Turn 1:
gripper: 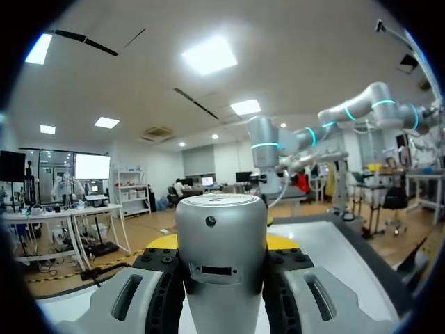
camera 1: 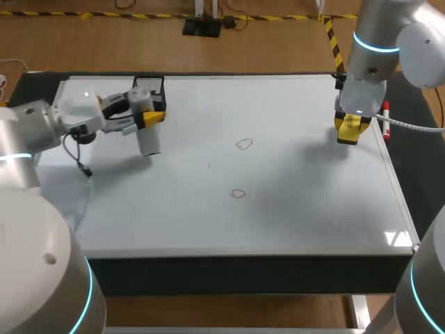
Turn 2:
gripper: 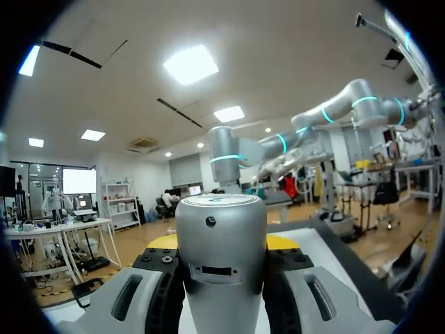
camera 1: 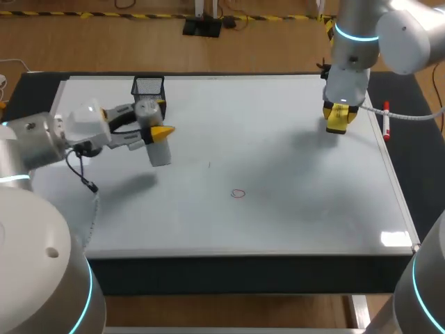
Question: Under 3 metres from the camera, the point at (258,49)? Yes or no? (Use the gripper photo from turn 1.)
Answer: yes

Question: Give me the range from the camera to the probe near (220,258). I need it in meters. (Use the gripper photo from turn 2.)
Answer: 0.06 metres

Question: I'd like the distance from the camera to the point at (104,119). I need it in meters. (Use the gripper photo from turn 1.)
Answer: 2.47 metres

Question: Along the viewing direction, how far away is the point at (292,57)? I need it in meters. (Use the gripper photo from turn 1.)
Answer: 1.54 metres

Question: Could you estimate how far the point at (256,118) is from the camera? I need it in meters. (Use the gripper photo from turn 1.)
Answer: 0.51 metres

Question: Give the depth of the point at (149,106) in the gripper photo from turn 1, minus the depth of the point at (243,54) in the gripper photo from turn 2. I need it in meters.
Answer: 1.07 metres

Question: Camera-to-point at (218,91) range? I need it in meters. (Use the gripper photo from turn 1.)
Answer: 2.52 metres

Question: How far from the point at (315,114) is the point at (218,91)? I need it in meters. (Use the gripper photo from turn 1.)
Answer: 2.88 metres

